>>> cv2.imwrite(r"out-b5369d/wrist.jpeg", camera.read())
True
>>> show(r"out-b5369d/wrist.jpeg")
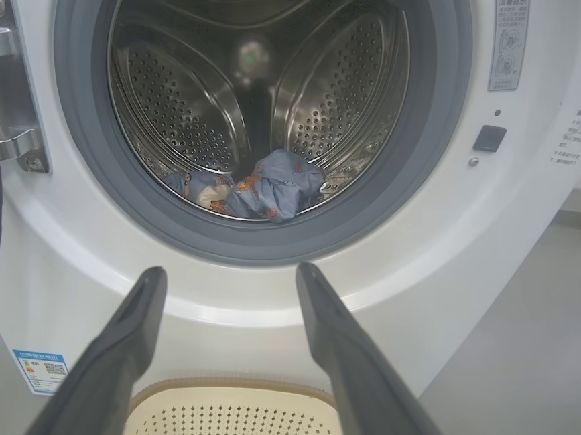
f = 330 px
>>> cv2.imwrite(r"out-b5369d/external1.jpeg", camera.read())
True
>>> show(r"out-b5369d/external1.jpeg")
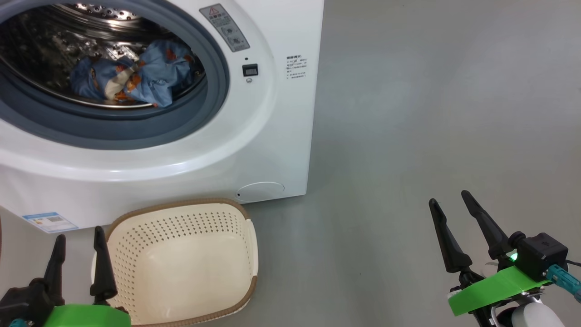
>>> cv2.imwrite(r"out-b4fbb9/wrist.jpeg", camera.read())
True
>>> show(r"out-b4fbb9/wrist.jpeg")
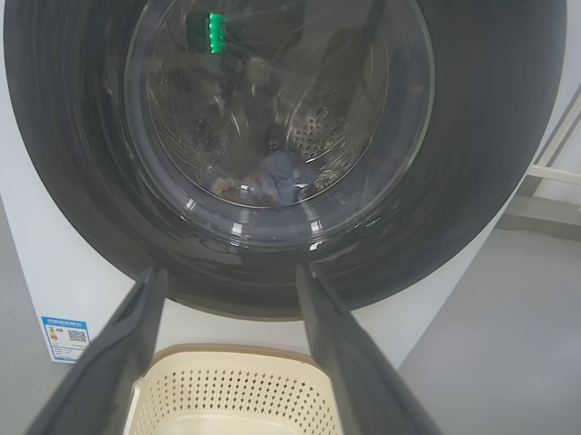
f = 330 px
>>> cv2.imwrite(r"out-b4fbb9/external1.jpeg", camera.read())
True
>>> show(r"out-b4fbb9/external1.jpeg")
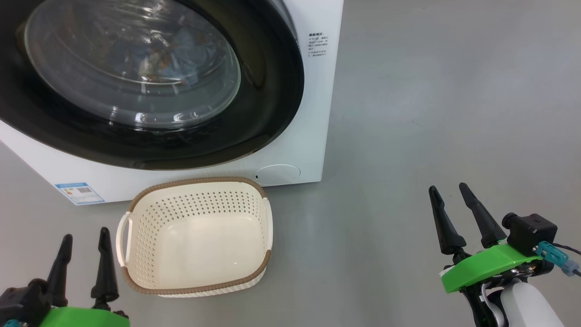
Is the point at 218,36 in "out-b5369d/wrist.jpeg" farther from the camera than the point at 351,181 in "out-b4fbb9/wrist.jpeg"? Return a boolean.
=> true
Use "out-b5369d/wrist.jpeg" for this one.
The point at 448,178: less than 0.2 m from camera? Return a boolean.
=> false
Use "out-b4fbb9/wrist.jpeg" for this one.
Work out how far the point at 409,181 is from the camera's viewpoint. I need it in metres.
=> 0.345 m
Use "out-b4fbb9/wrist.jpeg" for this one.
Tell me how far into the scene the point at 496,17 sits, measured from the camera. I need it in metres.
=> 0.263 m
